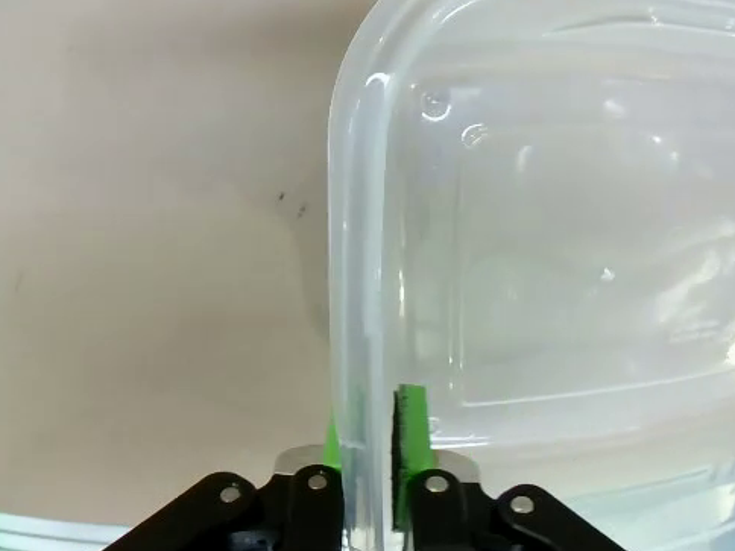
### Compute the depth of the spot at (571,113) in camera coordinates. Answer in mm. Just the number.
174

### Which of the spot at (257,185) and the spot at (233,419) is at the greater distance from the camera?
spot at (233,419)

### I want to know how far the spot at (439,307) is from the camera. Answer in mm. Just the number.
195

### Length of the straight line joining the spot at (164,277) and the spot at (233,419), in mm? Just the number.
66

